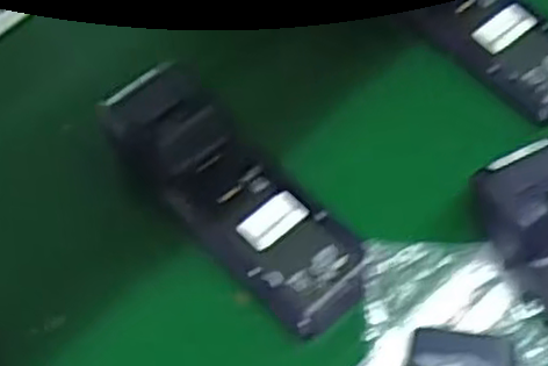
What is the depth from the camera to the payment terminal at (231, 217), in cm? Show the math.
Edges: (122, 88), (347, 311)
Physical size across the view ≈ 22.3 cm
Size in pixels = √((347 - 122)² + (311 - 88)²) = 317 px
Focal length ≈ 830 px
Depth = focal length × physical size / size in pixels = 830 × 22.3 / 317 = 58.4 cm
